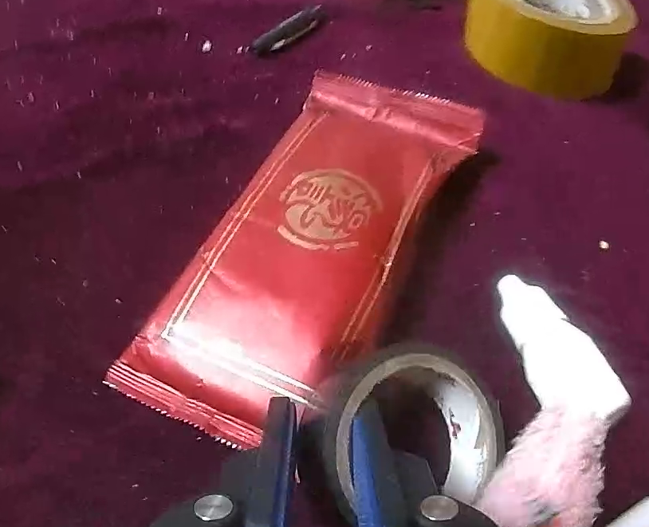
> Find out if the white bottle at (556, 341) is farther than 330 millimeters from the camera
Nope
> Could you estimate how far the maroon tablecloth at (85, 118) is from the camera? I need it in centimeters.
26.5
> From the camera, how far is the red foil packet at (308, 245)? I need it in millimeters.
170
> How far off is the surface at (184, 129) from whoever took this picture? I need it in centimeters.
25.0
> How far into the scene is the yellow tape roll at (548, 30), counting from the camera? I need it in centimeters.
22.9
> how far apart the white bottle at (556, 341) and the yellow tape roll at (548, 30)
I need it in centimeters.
18.1
